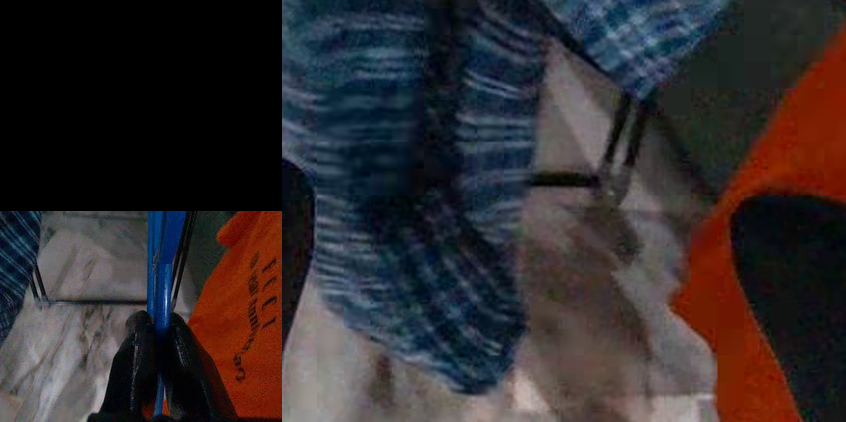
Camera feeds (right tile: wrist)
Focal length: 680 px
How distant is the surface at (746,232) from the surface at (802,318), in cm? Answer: 1.5 centimetres.
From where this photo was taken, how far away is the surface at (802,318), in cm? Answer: 8.9 centimetres.
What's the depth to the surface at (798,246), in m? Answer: 0.089 metres.
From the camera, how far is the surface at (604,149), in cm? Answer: 100.7 centimetres.
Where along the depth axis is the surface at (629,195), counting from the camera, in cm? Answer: 107.3 centimetres.
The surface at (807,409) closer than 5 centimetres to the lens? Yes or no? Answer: No.
